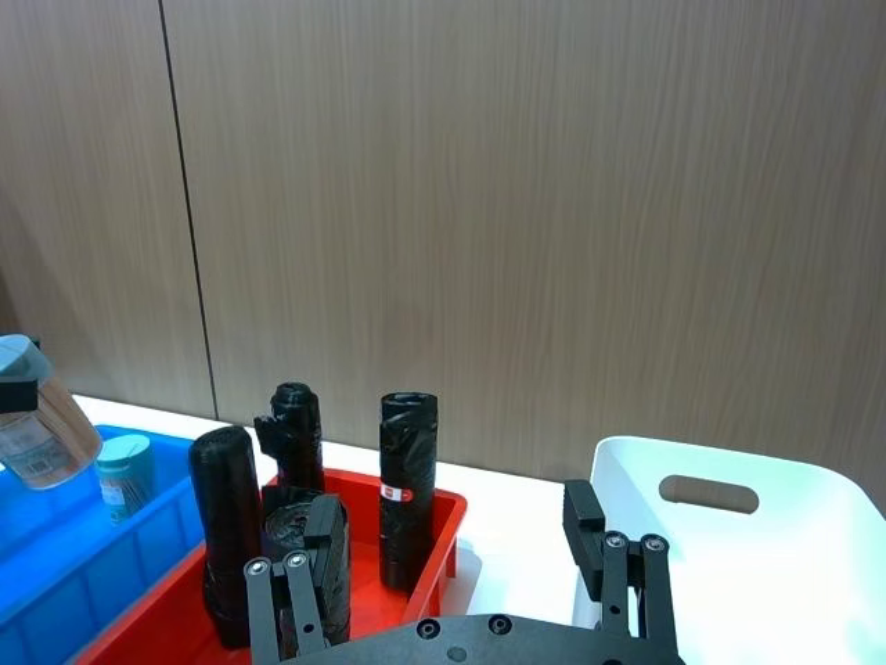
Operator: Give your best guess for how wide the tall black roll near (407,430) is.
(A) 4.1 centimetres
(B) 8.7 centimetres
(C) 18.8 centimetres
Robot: (A) 4.1 centimetres
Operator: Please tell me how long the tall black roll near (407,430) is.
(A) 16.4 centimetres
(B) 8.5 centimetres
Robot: (A) 16.4 centimetres
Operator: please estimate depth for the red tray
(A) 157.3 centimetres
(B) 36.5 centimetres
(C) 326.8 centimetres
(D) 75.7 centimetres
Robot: (B) 36.5 centimetres
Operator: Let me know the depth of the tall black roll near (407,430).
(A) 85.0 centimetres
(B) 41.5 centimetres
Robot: (B) 41.5 centimetres
